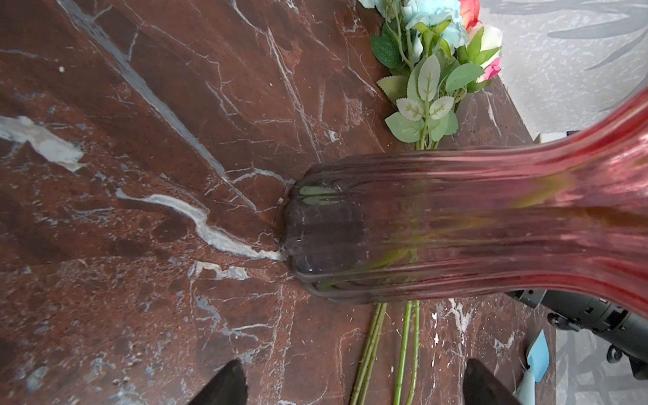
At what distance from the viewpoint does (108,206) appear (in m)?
0.167

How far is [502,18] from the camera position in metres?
0.505

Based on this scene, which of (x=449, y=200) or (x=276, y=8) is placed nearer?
(x=449, y=200)

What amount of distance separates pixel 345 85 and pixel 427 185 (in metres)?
0.180

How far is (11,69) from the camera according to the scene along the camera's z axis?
0.500 feet

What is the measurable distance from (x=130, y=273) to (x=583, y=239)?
207 mm

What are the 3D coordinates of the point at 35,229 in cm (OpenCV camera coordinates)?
(-13.2, 1.2, 15.0)

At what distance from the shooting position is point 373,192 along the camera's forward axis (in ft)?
0.525

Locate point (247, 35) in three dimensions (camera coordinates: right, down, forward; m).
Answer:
(-0.055, -0.116, 0.227)

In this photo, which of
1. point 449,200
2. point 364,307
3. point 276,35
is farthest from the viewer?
point 364,307

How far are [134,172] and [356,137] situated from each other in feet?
0.597

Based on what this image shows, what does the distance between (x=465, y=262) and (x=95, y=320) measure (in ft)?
0.598

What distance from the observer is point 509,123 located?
56.7cm

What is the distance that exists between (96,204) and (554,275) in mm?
213

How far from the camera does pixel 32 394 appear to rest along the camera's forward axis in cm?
14.3

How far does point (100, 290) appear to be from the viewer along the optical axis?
0.161 metres

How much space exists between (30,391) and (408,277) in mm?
179

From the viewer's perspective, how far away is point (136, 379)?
0.164 m

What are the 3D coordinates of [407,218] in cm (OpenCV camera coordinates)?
(4.2, 0.8, 14.2)

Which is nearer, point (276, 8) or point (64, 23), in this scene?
point (64, 23)

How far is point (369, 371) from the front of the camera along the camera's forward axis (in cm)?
26.2

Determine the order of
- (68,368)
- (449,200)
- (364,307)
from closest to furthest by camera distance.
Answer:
(449,200) → (68,368) → (364,307)

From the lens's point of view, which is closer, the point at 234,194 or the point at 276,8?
the point at 234,194
